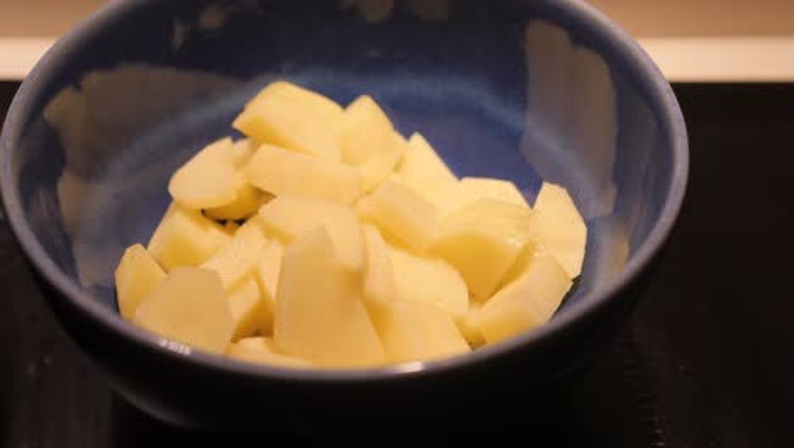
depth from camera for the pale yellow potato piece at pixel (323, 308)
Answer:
44.2 centimeters
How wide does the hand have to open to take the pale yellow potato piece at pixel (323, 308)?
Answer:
2.8 centimeters
